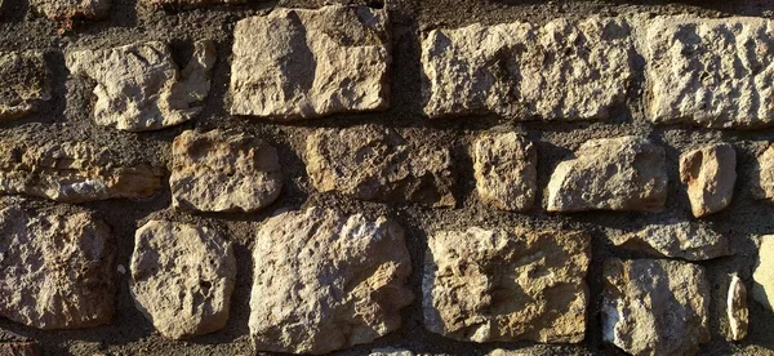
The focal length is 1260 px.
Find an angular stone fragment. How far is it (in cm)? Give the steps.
Pixel: (528, 69)
Edge pixels: (425, 74), (631, 63)
Span in the image = sqrt((631 - 425)^2 + (74 - 63)^2) = 206 px
Actual span: about 31.0 cm
Distance from the camera = focal length * actual span / span in the image = 1260 * 31.0 / 206 = 189.6 cm
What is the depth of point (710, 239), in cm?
186.1
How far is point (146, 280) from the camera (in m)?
1.98
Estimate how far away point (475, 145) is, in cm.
190.4
